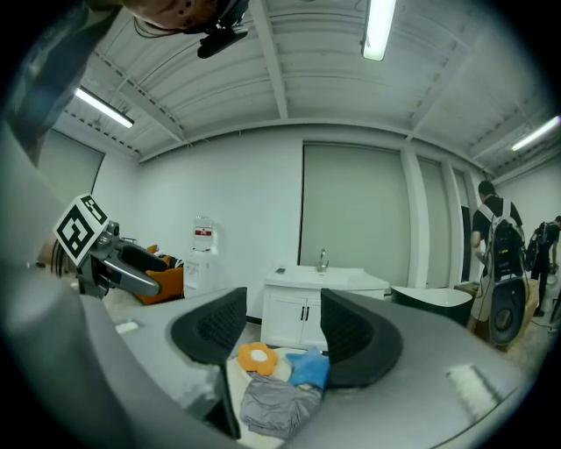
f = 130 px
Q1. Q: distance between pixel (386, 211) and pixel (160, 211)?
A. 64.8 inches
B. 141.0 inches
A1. B

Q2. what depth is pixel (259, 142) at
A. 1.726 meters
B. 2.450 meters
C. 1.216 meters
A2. A

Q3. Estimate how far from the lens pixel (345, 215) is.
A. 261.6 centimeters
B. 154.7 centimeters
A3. B

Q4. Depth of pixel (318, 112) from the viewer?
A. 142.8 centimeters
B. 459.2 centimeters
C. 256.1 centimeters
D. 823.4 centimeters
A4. A

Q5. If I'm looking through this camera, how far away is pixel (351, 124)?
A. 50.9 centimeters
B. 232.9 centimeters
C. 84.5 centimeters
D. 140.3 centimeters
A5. D

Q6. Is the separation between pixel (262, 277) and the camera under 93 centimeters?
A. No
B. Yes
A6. A

